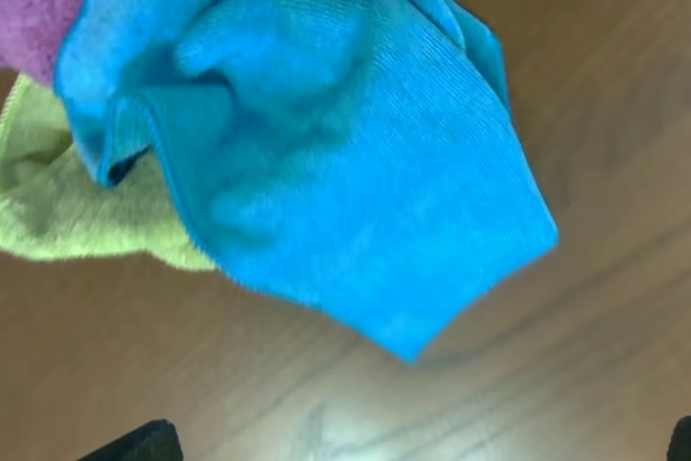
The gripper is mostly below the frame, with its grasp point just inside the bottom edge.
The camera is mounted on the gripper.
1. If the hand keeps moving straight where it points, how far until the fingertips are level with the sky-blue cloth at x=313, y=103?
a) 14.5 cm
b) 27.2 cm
a
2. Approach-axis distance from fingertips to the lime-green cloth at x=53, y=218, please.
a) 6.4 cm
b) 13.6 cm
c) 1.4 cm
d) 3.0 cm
b
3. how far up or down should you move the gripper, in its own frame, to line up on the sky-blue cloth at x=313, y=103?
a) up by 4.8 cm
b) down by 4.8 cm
a
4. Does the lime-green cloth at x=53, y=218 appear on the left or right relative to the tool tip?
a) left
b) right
a
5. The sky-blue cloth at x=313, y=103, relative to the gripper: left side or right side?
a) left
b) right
a
